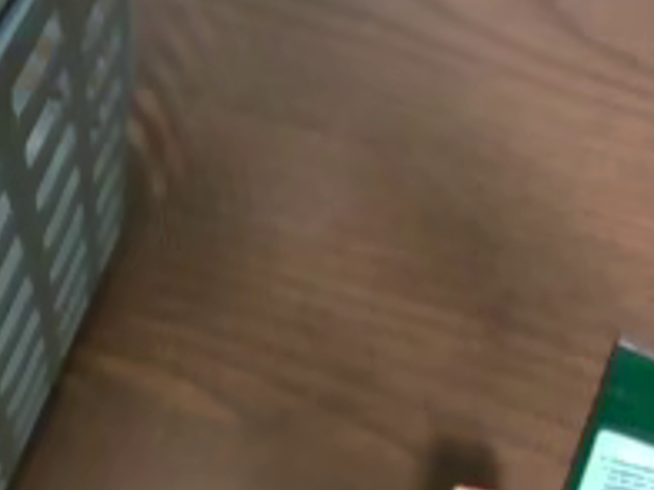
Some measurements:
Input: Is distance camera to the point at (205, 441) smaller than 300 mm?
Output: no
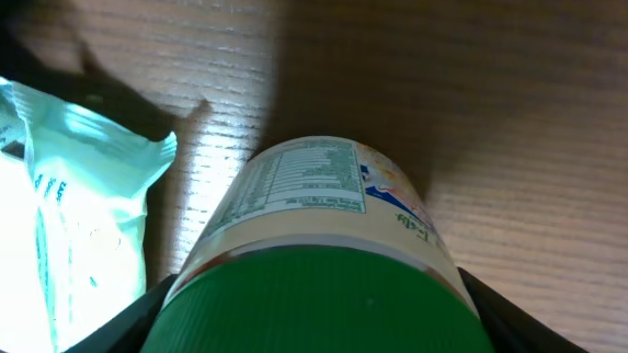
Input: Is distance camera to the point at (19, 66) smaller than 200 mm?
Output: yes
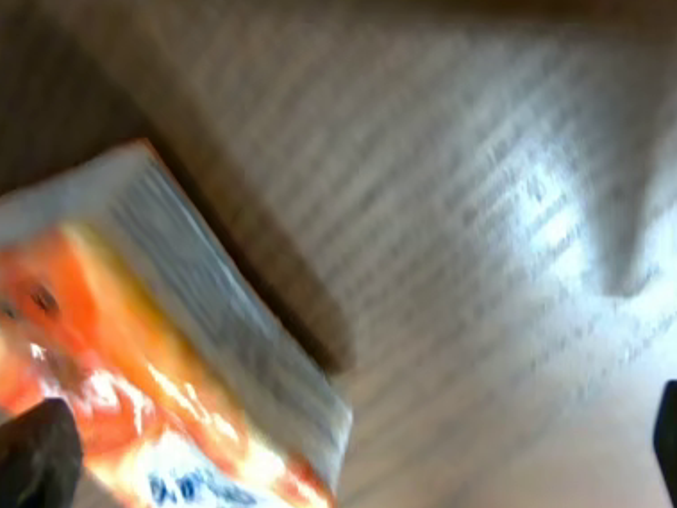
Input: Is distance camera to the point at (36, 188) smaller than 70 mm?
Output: no
